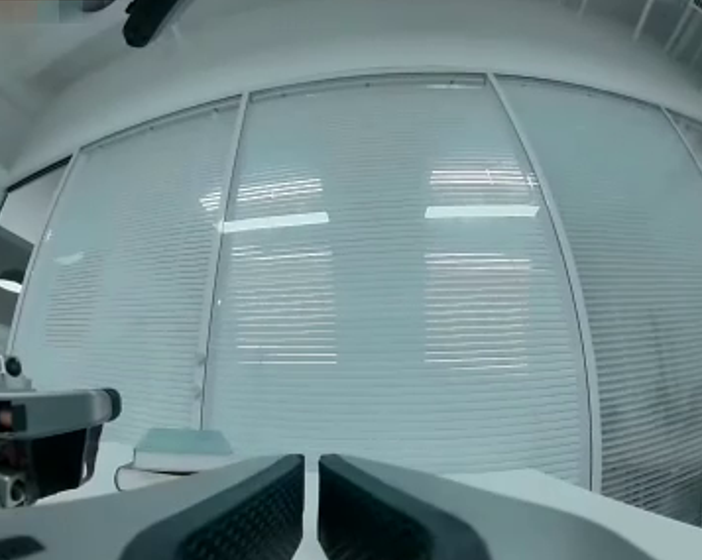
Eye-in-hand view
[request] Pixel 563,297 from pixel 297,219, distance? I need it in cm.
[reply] Measured in 3D, the distance from pixel 563,297 to pixel 297,219 is 84 cm.
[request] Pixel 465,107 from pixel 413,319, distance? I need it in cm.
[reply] Measured in 3D, the distance from pixel 465,107 to pixel 413,319 is 91 cm.
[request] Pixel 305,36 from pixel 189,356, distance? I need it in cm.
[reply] Measured in 3D, the distance from pixel 305,36 to pixel 189,356 is 170 cm.
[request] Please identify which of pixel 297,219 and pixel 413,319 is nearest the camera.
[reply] Between pixel 413,319 and pixel 297,219, the nearer to the camera turns out to be pixel 413,319.
